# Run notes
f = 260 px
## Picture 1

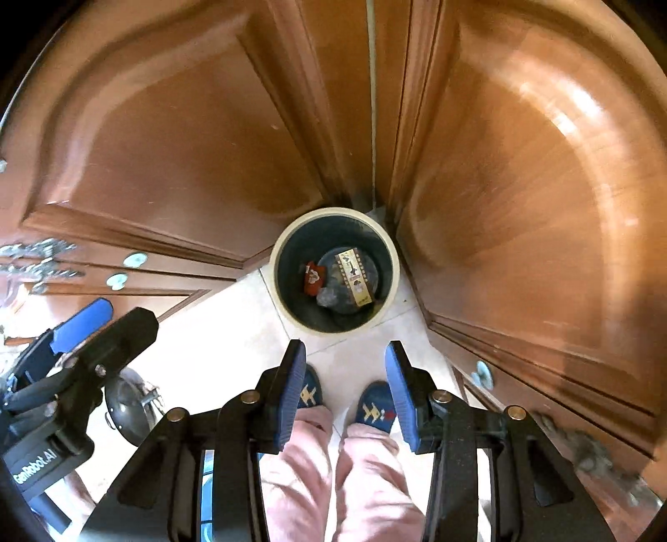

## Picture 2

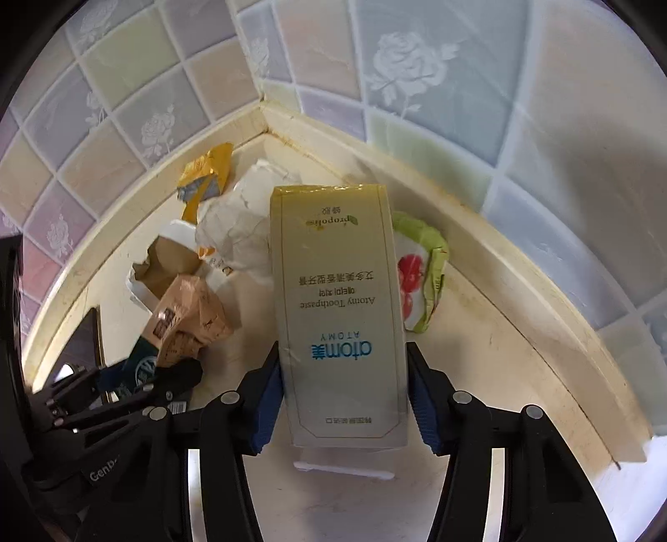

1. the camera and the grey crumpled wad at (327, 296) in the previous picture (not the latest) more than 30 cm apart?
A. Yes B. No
A
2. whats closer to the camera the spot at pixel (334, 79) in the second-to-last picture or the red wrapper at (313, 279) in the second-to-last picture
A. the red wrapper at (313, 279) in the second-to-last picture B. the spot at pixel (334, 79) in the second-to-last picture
B
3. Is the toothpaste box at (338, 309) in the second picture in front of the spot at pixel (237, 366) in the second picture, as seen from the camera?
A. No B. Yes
B
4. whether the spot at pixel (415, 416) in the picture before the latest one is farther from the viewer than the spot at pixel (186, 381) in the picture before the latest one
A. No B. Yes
A
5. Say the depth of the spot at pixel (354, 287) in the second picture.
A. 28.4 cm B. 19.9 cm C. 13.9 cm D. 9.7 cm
D
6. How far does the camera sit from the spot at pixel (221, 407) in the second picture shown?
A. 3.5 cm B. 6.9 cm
B
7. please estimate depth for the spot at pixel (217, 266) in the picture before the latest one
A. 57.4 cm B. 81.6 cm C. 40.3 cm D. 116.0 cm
A
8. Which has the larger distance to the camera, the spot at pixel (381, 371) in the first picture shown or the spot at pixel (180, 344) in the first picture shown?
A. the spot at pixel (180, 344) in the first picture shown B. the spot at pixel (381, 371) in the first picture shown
A
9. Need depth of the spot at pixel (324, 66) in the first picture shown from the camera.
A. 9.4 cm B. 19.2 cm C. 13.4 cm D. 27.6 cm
B
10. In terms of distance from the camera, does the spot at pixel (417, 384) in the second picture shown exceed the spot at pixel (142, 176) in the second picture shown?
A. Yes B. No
B
